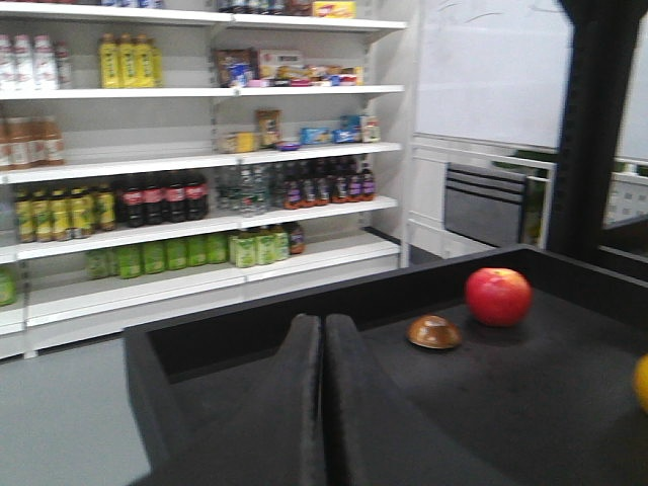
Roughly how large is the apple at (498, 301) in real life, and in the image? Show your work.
True span ≈ 8.8 cm
Endpoints: (498, 268), (498, 326)
Span in the image = 326 - 268 = 58 px
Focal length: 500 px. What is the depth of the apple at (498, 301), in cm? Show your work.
Distance from the camera = focal length * true span / span in the image = 500 * 8.8 / 58 = 75.9 cm
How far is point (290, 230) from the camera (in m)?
2.598
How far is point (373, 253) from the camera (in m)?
2.709
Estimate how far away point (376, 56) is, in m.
2.937
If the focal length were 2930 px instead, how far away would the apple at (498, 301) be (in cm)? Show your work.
Distance from the camera = focal length * true span / span in the image = 2930 * 8.8 / 58 = 444.6 cm
